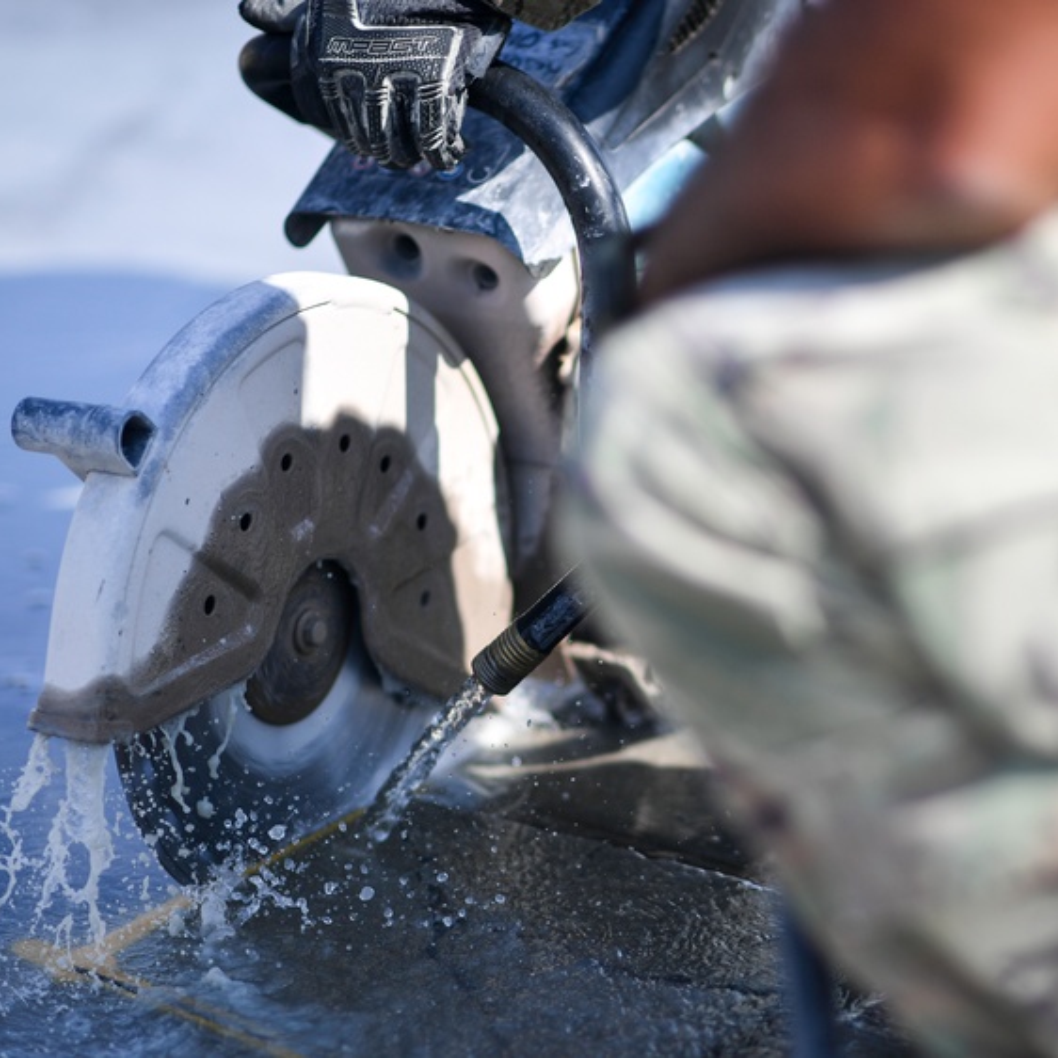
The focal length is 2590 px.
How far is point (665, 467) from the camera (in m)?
1.059
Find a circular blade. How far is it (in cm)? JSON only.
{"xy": [262, 772], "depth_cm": 172.7}
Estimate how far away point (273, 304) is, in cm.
165.7
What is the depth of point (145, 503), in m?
1.568
